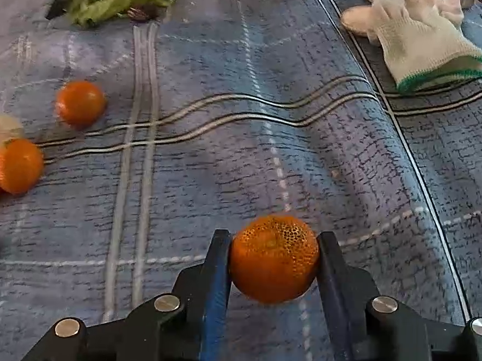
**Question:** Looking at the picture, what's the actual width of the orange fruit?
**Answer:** 2.9 cm

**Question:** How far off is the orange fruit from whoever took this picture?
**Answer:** 10.1 cm

